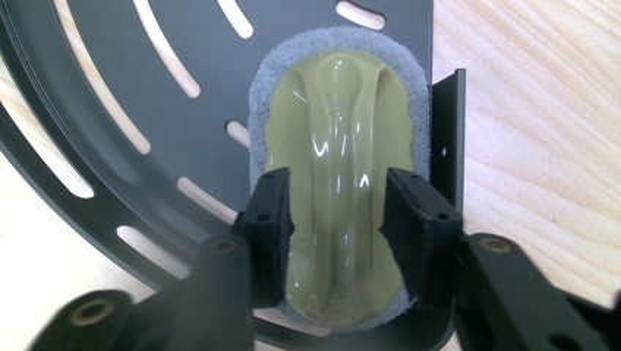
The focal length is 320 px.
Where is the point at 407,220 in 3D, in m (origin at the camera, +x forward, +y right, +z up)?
(0.084, 0.026, -0.012)

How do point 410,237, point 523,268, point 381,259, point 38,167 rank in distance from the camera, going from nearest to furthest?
point 523,268
point 410,237
point 381,259
point 38,167

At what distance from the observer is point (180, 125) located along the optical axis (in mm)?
168

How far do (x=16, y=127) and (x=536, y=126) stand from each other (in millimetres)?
247

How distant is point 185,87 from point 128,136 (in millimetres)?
41

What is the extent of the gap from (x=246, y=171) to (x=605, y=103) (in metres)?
0.182

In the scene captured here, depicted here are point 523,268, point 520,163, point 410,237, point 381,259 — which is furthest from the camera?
point 520,163

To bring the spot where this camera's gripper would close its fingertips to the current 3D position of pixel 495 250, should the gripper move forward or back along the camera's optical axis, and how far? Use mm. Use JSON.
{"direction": "back", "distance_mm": 45}

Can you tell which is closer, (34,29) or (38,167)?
(38,167)

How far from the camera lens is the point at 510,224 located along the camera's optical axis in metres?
0.165

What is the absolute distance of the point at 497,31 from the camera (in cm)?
15.3

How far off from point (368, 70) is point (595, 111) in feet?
0.436

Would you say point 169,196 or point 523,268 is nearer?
point 523,268

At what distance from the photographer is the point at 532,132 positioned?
15.9 cm

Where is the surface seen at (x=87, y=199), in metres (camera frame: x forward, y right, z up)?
(0.152, -0.107, -0.012)

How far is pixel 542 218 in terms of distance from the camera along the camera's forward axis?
164 mm

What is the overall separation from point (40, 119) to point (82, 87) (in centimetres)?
2.6

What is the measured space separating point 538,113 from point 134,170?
0.691 feet

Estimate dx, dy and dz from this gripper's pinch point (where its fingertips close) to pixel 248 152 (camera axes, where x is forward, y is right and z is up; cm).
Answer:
(5.5, -4.1, 1.8)

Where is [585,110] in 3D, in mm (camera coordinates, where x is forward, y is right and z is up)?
(156, 136, 32)

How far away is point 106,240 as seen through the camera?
0.459ft

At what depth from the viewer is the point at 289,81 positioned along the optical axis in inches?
4.42

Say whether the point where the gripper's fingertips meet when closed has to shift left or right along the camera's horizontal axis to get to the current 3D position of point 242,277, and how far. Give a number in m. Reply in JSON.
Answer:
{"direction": "left", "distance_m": 0.022}

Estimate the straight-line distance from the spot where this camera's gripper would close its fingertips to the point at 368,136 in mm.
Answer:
24

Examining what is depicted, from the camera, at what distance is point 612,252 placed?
16.4 cm

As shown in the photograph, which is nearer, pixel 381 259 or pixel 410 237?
pixel 410 237

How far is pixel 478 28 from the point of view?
15.4cm
